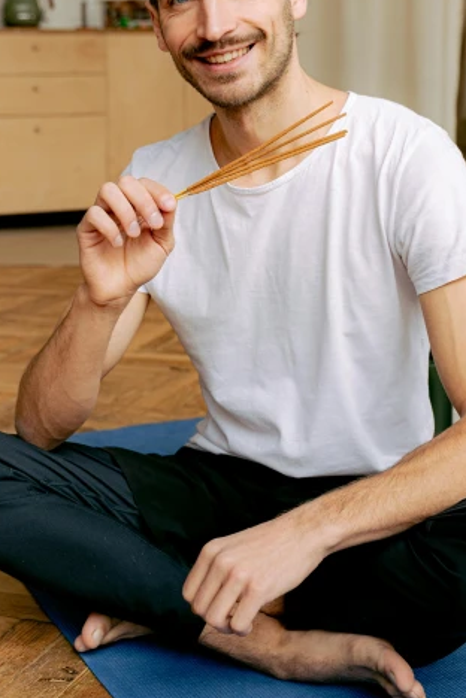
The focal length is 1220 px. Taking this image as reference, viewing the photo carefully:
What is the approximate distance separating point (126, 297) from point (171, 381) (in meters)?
1.43

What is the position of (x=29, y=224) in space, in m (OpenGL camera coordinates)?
(-0.98, 0.60, -5.87)

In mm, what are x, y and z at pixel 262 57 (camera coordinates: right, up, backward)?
(36, 360, -1491)

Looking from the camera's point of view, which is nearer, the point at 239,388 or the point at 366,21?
the point at 239,388

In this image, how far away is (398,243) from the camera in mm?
1451

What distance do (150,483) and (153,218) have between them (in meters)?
0.43

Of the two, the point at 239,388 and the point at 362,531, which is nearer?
the point at 362,531

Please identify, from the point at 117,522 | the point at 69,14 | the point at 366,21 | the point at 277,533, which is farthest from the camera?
the point at 69,14

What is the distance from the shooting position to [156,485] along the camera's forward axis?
1.64 meters

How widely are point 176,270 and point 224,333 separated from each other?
4.2 inches

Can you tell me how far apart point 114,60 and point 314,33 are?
1.35 m

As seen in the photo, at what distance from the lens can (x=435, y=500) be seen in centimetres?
132

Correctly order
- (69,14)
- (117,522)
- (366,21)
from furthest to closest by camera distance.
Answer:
(69,14)
(366,21)
(117,522)

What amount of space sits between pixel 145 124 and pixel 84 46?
1.50ft

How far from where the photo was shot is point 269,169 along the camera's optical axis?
5.11 feet

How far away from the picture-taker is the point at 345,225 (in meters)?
1.49

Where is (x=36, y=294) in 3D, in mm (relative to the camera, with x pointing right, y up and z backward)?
(-637, 178, -3985)

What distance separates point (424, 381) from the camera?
5.06 ft

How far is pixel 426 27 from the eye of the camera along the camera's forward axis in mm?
4169

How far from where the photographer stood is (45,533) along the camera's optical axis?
58.5 inches

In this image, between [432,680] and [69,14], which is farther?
[69,14]

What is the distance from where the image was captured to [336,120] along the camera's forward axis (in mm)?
1491

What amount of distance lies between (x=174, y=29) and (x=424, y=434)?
60 centimetres
